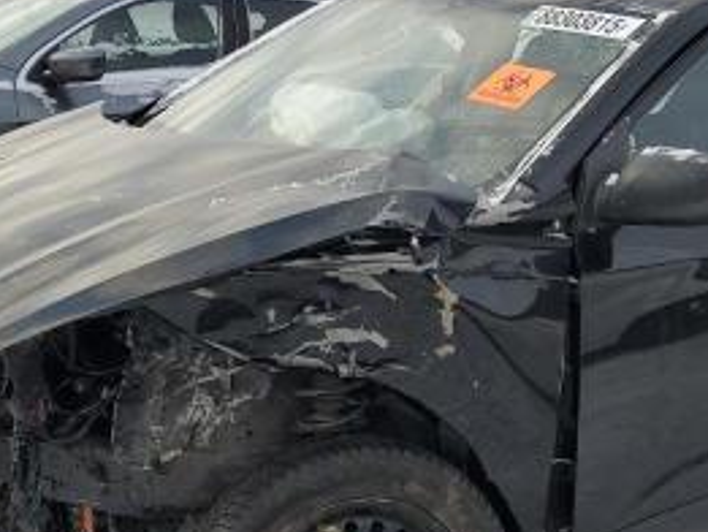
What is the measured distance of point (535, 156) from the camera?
2.99 m

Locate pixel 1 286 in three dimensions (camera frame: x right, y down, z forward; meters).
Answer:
(-0.71, 0.05, 2.77)

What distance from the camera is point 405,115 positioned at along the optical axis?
3.35 metres

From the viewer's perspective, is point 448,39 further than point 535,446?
Yes

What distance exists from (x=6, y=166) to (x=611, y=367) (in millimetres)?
1709

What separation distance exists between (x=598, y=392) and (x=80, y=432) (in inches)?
45.5

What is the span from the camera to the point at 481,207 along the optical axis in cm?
287

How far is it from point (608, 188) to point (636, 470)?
704 mm

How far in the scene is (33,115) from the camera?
6445 millimetres

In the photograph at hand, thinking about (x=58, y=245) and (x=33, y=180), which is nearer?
(x=58, y=245)

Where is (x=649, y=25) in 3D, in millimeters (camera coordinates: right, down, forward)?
(726, -587, 3225)

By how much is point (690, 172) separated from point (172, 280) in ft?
3.77

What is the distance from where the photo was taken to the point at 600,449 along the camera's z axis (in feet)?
9.93

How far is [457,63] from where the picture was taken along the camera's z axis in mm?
3477

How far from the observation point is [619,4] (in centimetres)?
337

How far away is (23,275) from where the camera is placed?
278 cm

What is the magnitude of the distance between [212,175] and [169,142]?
457mm

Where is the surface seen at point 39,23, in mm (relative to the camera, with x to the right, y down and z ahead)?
(-1518, -1169, 6750)

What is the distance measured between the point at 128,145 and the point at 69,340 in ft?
2.97

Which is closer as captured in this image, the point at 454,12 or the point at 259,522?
the point at 259,522

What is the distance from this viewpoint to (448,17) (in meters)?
3.72
